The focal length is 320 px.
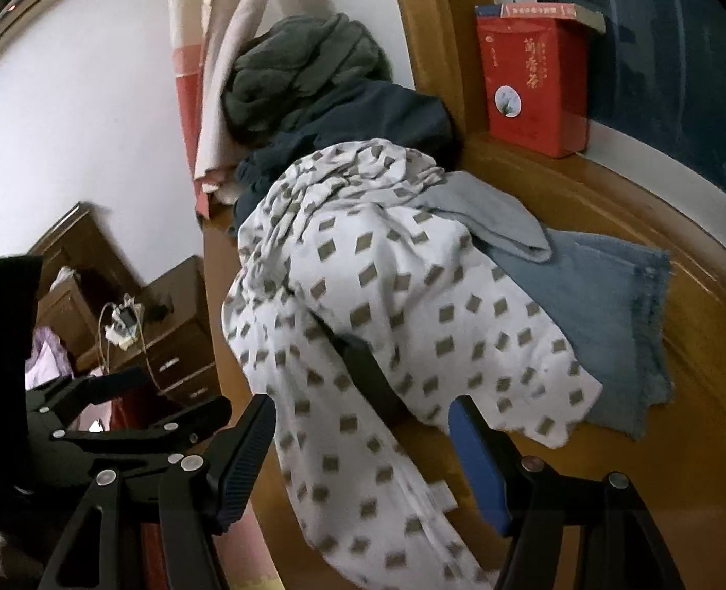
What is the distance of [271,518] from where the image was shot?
0.200 m

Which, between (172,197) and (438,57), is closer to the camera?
(438,57)

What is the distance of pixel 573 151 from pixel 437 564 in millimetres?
458

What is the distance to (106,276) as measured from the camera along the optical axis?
0.873 metres

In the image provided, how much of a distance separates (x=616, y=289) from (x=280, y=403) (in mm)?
310

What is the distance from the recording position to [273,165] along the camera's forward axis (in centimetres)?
34.7

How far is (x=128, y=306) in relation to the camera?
0.807 m

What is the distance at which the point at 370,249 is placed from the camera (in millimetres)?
207

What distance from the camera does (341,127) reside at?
1.273 ft

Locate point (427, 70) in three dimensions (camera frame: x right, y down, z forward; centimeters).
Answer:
(8.9, -31.6, 35.9)

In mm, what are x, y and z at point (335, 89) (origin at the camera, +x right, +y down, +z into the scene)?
(-40, -316, 414)

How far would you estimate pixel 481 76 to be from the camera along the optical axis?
1.089ft

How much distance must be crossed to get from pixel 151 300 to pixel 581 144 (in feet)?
3.922

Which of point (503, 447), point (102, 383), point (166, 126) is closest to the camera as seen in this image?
point (503, 447)

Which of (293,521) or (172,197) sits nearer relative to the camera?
(293,521)

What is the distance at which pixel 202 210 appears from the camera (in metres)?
0.578

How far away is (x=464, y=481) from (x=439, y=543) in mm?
55

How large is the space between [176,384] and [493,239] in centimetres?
103.3

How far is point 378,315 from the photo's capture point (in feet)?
0.661

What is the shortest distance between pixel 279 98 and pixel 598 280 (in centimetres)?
47.9

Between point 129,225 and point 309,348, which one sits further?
point 129,225

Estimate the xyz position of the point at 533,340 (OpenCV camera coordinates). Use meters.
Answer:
(0.132, 0.034, 0.220)

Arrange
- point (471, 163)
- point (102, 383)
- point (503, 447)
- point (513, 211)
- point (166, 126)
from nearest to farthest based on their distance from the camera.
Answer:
1. point (503, 447)
2. point (102, 383)
3. point (513, 211)
4. point (471, 163)
5. point (166, 126)
